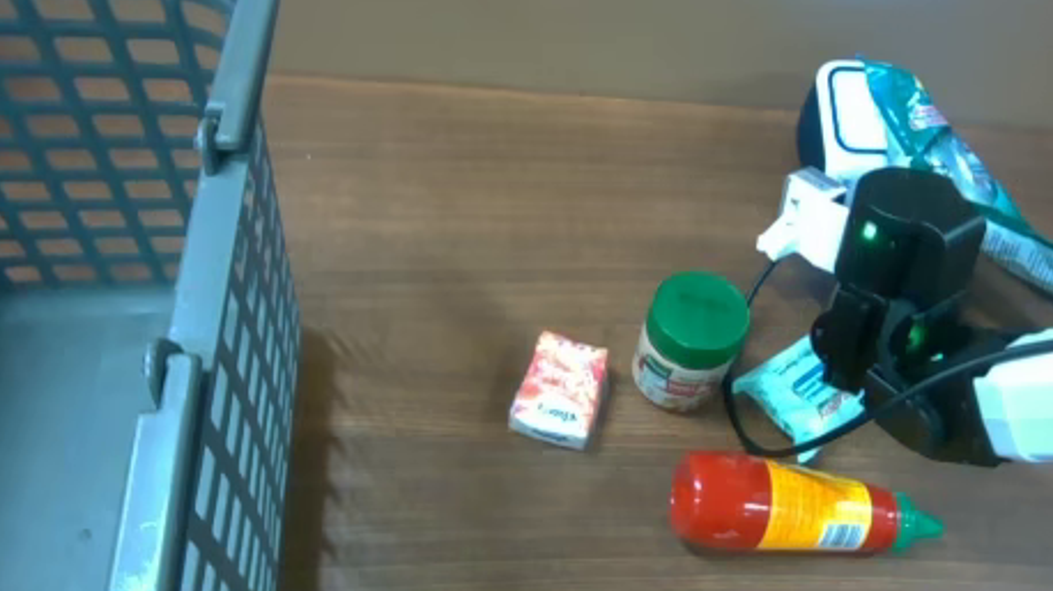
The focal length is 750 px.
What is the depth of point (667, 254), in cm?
62.9
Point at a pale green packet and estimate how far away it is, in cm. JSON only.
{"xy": [801, 403], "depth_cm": 53.1}
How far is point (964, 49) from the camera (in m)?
0.698
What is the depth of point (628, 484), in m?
0.513
